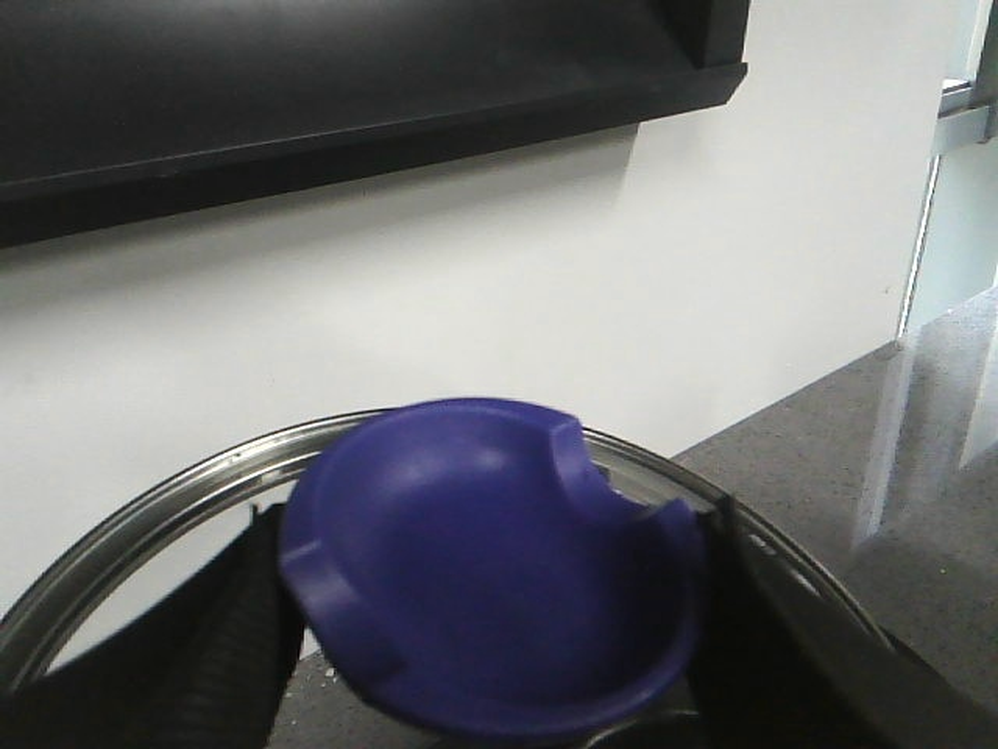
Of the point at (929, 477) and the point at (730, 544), the point at (730, 544) is higher.
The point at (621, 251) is 194 mm above the work surface.
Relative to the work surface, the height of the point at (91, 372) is 226 mm.
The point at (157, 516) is 280 mm above the work surface.
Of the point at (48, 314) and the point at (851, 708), the point at (851, 708) is higher.
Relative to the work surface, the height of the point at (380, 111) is 328 mm.
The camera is 388 mm above the work surface.
